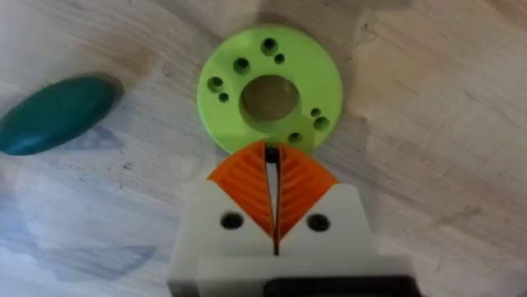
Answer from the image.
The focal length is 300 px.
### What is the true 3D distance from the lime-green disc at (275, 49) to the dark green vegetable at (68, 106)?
~12.6 centimeters

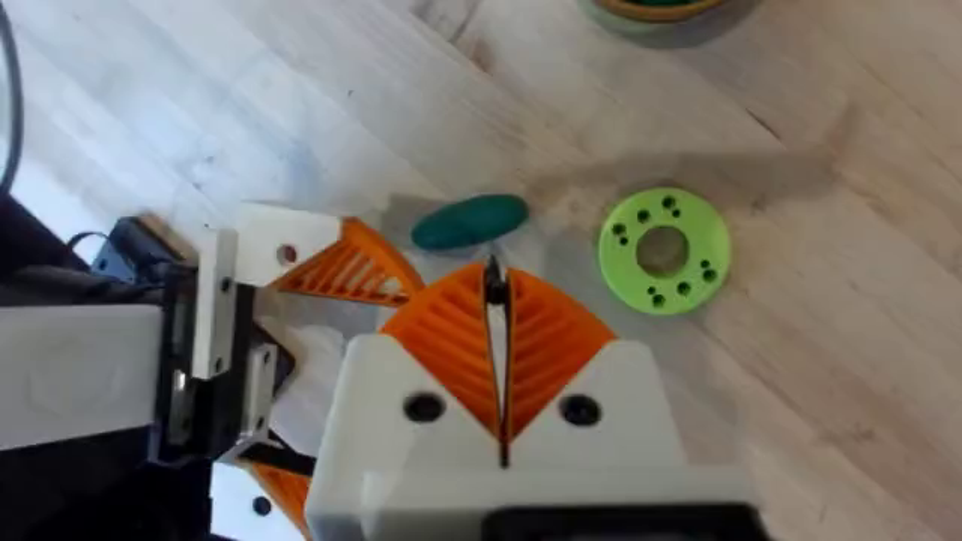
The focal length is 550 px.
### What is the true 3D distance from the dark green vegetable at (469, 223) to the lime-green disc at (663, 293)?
~14.5 centimeters

